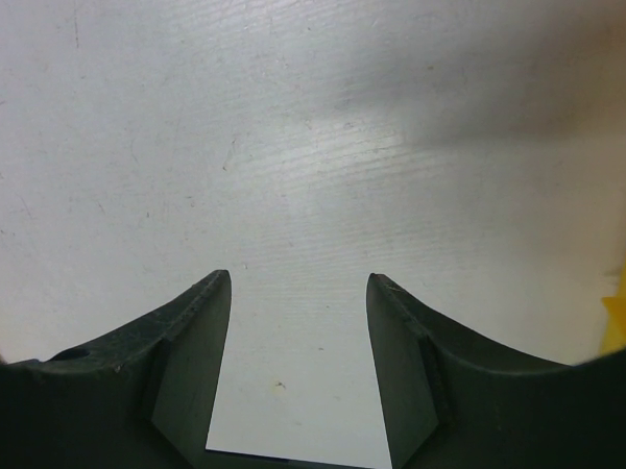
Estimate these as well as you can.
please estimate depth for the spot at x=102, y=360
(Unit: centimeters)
6.9
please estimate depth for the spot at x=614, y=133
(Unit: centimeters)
17.1
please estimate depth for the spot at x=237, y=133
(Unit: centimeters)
21.6
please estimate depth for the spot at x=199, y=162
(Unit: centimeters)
23.1
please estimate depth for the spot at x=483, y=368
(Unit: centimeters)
6.2
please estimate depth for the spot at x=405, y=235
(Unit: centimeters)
22.3
